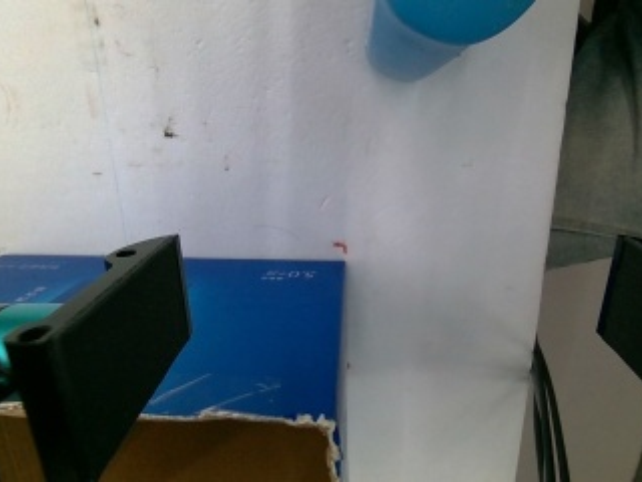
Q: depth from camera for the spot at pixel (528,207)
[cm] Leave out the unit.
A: 28.7
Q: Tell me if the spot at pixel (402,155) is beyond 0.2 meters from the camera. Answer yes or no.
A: yes
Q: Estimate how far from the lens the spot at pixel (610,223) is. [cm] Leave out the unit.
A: 35.9
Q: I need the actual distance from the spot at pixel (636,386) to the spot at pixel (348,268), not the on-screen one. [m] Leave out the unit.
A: 1.094
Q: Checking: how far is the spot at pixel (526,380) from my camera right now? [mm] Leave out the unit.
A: 326
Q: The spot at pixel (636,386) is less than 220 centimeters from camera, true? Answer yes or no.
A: yes
